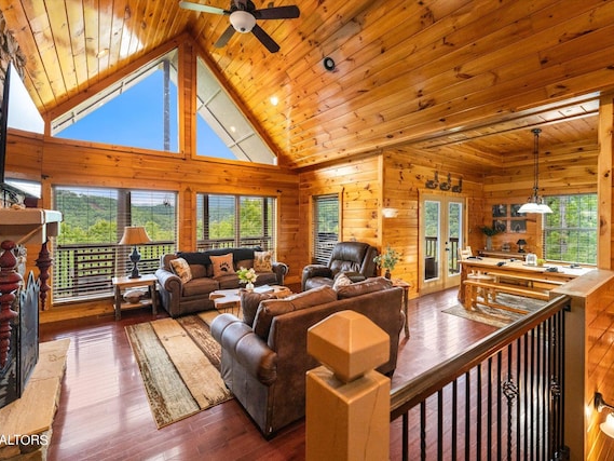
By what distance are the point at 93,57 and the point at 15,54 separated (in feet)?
4.50

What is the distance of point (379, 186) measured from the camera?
17.8 feet

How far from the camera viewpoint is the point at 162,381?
271 centimetres

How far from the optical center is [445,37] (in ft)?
10.3

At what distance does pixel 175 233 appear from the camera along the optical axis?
5.53m

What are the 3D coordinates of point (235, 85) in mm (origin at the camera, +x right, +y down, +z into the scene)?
(-1477, -2963, 5822)

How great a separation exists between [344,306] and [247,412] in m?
1.18

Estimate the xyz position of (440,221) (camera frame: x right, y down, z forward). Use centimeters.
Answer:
(301, -19, 664)

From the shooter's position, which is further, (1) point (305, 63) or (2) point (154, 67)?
(2) point (154, 67)

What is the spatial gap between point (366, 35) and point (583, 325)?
3576mm

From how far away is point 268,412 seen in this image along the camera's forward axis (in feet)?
6.66

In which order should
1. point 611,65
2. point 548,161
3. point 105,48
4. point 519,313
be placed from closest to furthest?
point 611,65, point 105,48, point 519,313, point 548,161

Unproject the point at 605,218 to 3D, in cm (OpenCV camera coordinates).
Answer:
(289, -11, 292)

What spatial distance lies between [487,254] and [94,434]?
7.92m

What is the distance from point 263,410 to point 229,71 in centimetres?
582

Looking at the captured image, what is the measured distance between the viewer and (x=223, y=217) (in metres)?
6.19

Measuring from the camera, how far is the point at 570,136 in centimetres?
585

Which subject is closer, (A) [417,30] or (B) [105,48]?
(A) [417,30]

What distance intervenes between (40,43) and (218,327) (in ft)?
12.1

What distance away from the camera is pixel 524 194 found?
7.07 metres

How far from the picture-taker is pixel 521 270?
447cm

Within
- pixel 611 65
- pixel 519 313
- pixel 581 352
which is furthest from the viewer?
pixel 519 313

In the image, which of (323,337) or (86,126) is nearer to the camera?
(323,337)
